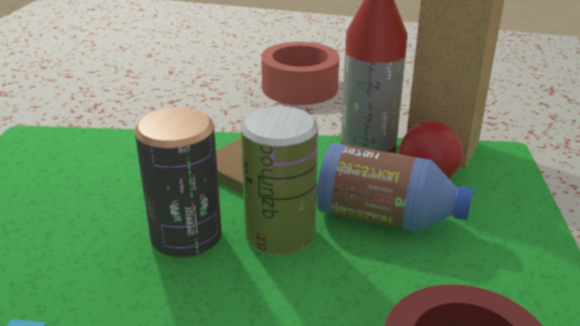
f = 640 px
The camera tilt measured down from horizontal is 32°.
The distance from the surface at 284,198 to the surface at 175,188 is 0.091 meters.
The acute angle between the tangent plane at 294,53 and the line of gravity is 0°.
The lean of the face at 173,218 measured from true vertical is 0°.
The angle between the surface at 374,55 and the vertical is 0°.
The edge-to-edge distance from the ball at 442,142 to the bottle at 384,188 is 0.016 meters.
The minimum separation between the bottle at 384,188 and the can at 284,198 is 0.005 meters.
